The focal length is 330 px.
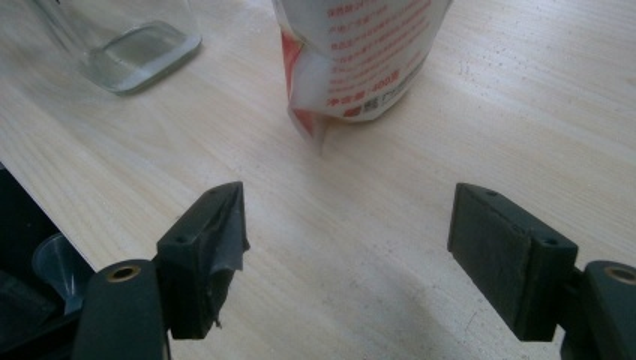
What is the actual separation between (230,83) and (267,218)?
98 millimetres

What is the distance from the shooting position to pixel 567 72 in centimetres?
19.0

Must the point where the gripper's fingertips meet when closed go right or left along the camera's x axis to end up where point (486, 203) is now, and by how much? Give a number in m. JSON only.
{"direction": "right", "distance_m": 0.034}

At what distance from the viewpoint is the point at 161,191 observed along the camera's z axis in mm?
161

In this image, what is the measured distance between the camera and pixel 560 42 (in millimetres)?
206

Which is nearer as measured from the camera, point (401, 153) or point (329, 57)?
point (329, 57)

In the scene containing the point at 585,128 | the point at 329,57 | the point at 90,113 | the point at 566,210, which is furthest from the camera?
the point at 90,113

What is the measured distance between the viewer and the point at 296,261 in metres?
0.138

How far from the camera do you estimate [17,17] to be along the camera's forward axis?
0.855 ft

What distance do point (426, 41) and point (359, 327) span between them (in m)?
0.130

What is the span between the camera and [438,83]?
191mm

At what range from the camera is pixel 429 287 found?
5.08 inches

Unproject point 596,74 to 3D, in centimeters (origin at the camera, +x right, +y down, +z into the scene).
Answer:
(16.2, -6.2, 18.9)

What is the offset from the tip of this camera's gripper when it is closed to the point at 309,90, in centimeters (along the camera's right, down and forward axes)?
(-1.2, -4.2, 1.9)

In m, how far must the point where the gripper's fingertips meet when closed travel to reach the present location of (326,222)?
0.037

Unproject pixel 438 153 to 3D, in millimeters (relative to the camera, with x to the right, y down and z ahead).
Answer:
(61, -13, 163)

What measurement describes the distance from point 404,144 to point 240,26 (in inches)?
5.99

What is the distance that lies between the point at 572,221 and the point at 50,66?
320mm

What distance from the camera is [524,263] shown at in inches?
2.69

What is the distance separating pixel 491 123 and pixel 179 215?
0.165 metres

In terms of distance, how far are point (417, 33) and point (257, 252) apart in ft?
0.382

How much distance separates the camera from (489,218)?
0.262ft

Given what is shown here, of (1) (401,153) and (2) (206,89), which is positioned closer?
(1) (401,153)

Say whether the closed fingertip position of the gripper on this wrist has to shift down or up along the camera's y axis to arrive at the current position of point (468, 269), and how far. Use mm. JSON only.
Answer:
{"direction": "down", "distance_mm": 18}

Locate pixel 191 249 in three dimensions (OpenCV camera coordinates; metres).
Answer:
(-0.025, 0.014, 0.064)

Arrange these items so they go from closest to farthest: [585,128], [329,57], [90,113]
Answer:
[329,57] < [585,128] < [90,113]

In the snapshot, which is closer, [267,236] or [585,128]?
[267,236]
